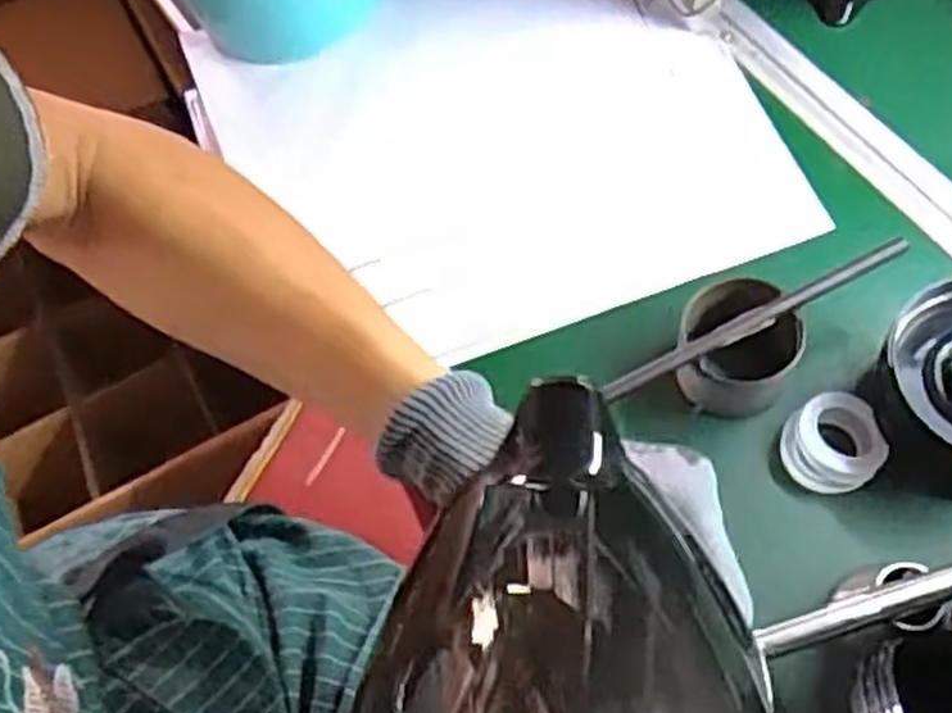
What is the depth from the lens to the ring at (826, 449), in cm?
59.3
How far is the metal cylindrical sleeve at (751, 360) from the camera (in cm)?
60.2
